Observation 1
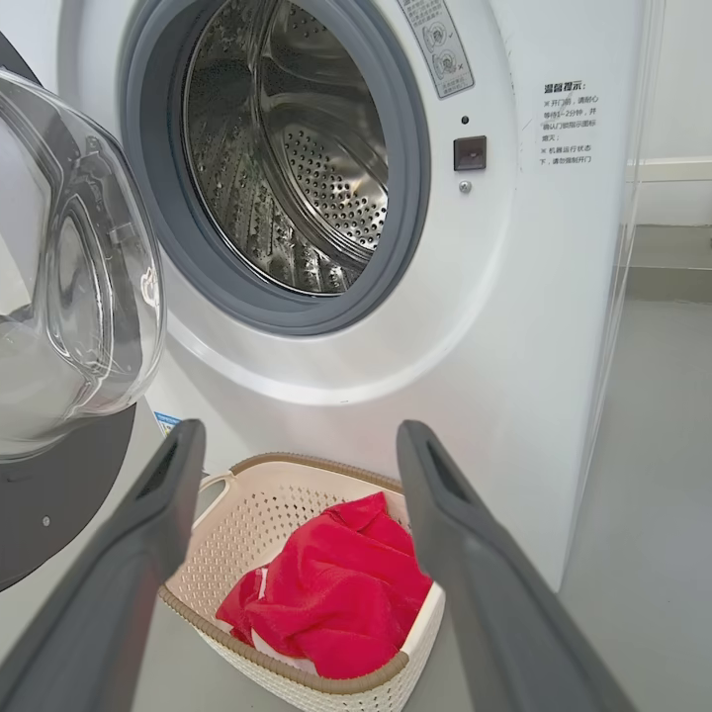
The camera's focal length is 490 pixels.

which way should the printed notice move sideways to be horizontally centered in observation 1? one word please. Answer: left
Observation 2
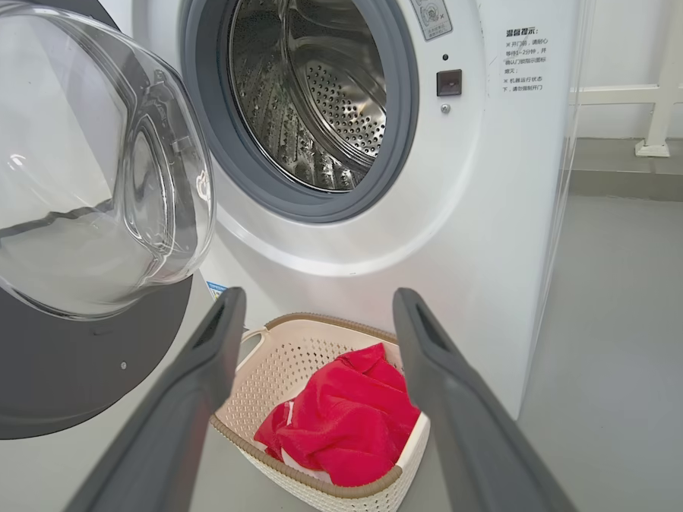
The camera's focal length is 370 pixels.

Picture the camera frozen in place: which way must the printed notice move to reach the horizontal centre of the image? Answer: left
